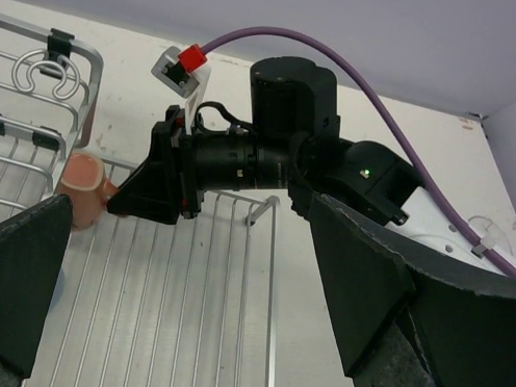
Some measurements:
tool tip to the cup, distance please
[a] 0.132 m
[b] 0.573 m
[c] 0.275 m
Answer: [c]
